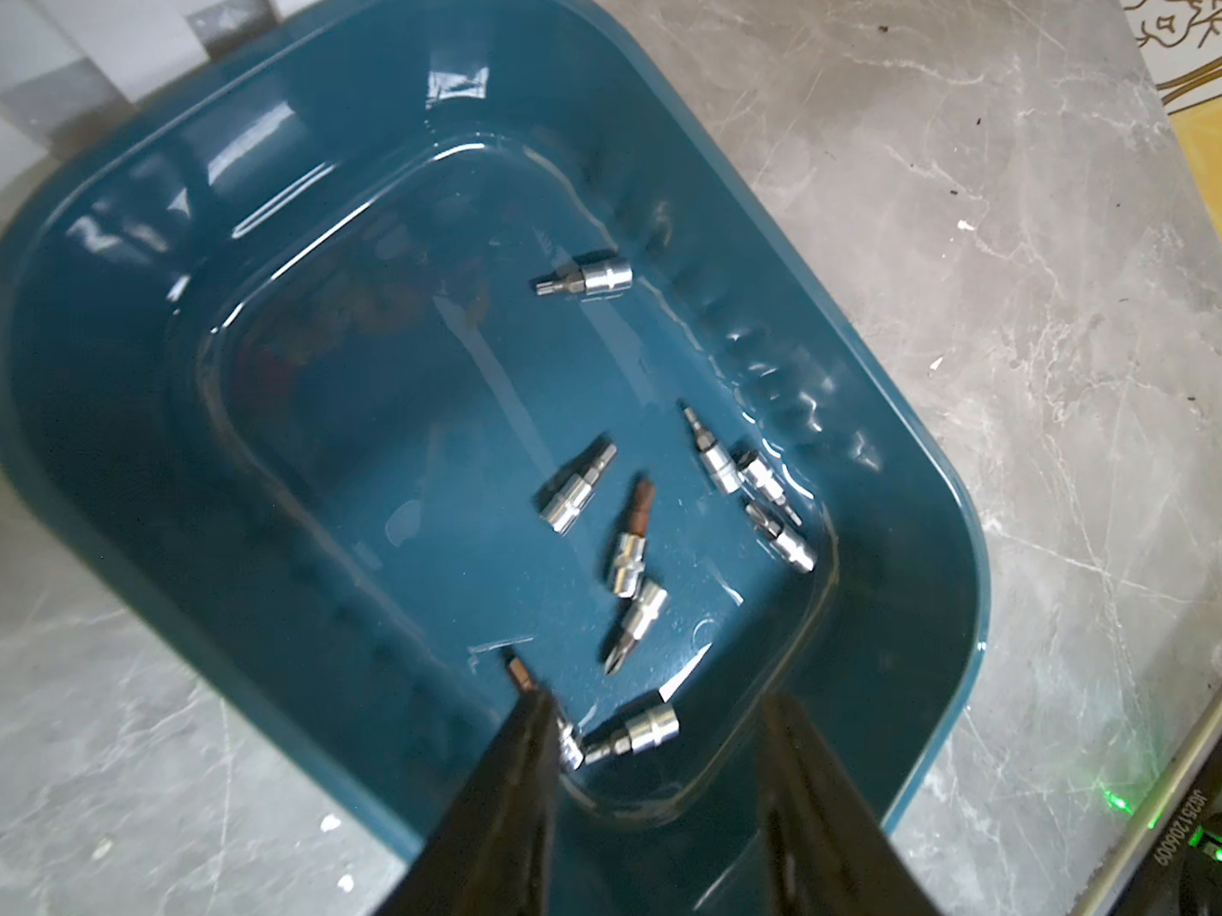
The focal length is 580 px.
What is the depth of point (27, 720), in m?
0.154
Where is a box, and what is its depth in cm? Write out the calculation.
Location: (89, 364)
Edge pixels: (225, 696), (798, 254)
Size in the image = √((798 − 225)² + (696 − 254)²) = 724 px
Physical size ≈ 16.7 cm
Depth = focal length × physical size / size in the image = 580 × 16.7 / 724 = 13.4 cm
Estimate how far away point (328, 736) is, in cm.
12.3
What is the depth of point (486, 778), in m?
0.073
